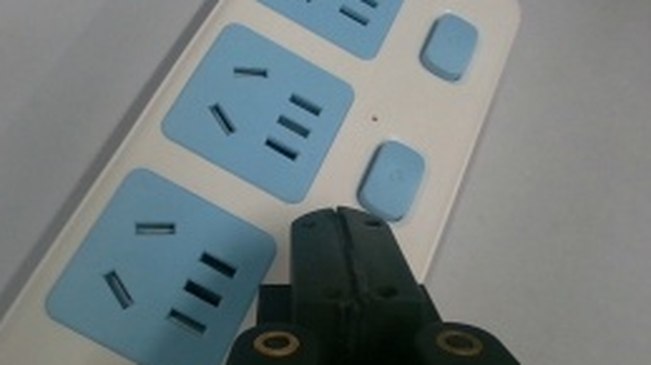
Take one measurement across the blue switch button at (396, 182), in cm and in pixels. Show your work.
True span ~ 1.3 cm
Opposite edges: (367, 168), (416, 193)
Span in the image = sqrt((416 - 367)**2 + (193 - 168)**2) = 55 px
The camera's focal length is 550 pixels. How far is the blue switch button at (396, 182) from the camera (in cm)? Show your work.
Distance = focal length * true span / span in the image = 550 * 1.3 / 55 = 13.0 cm
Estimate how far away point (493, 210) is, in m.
0.162
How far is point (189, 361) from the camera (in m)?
0.104
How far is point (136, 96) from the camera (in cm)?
15.0
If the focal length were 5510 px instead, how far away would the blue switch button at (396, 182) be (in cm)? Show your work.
Distance = focal length * true span / span in the image = 5510 * 1.3 / 55 = 130.2 cm
